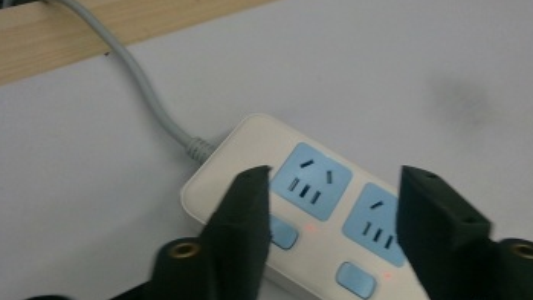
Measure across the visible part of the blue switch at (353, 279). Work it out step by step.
Real size ≈ 1.8 cm
Opposite edges: (339, 270), (373, 291)
Size in the image = √((373 − 339)² + (291 − 270)²) = 40 px
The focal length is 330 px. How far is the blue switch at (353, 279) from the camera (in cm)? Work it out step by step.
Depth = focal length × real size / size in the image = 330 × 1.8 / 40 = 14.8 cm
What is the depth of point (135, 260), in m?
0.17
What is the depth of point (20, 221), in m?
0.17
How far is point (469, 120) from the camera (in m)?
0.25
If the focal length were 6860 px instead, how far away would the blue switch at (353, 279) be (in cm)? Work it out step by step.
Depth = focal length × real size / size in the image = 6860 × 1.8 / 40 = 308.7 cm
